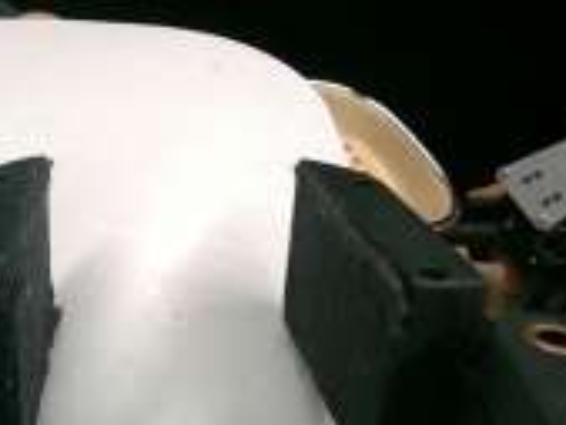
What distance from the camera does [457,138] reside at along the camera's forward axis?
123.0cm

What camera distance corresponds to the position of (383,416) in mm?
88

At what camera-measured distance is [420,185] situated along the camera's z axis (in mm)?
481

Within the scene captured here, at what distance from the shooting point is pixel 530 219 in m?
0.520
